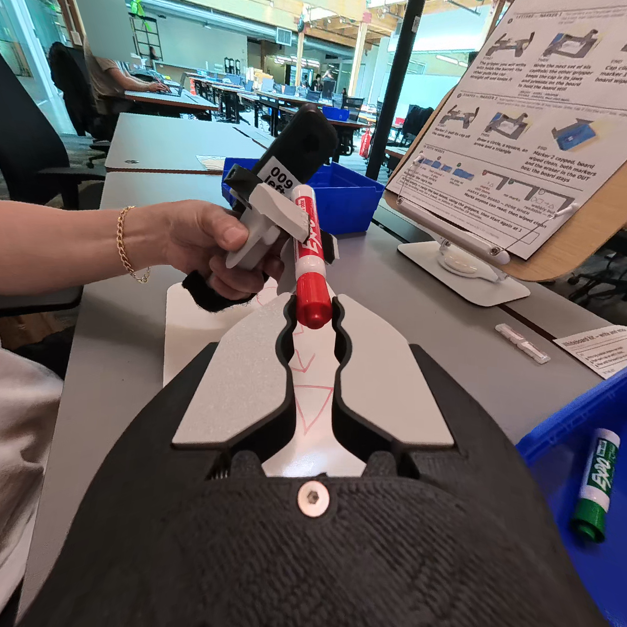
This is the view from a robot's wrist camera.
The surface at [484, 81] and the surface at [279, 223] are 51.0 cm apart.
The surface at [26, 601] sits 14.4 cm from the camera.
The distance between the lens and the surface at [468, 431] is 6.6 cm.
